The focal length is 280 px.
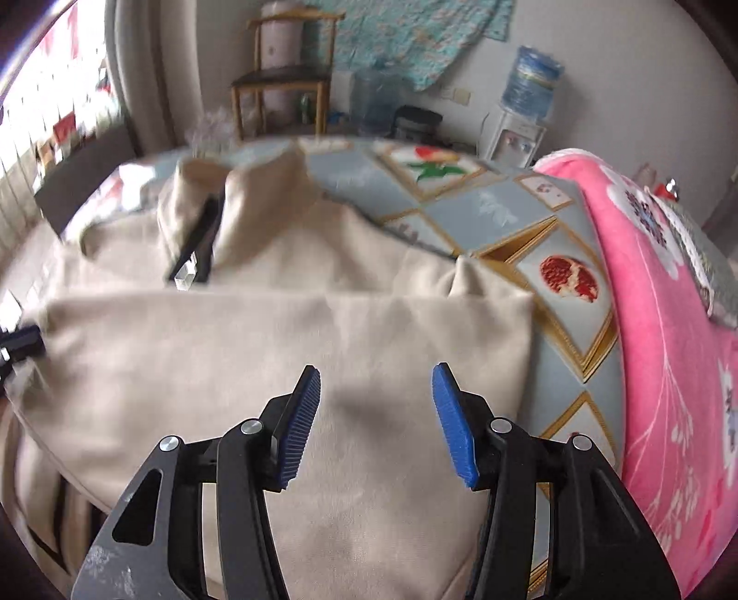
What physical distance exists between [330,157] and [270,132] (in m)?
1.285

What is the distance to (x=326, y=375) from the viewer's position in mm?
145

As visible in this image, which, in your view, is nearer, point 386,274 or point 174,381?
point 174,381

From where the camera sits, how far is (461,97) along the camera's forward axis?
122.2 cm

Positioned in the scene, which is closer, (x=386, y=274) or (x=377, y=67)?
(x=386, y=274)

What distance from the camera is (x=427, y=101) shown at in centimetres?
128.7

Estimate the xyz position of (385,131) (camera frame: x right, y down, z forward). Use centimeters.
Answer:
(4.7, -84.9, 122.7)

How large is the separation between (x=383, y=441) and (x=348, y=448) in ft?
0.059

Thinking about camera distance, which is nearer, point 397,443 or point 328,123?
point 397,443

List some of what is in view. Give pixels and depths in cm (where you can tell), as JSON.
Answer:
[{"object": "collar", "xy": [247, 195]}, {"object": "pink flowered blanket", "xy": [669, 323]}, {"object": "folded sleeve", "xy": [277, 369], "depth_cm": 14.3}, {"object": "tablecloth", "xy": [568, 277]}]

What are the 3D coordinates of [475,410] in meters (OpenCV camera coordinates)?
(0.033, 0.035, 0.085)

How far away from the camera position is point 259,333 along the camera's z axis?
0.504ft

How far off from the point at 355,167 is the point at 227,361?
9.70 inches

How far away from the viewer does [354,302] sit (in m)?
0.168

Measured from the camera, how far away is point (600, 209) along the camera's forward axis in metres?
0.327

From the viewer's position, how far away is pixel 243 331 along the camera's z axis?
0.503 feet

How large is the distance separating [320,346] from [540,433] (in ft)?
0.499

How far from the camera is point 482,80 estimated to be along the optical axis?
42.94 inches
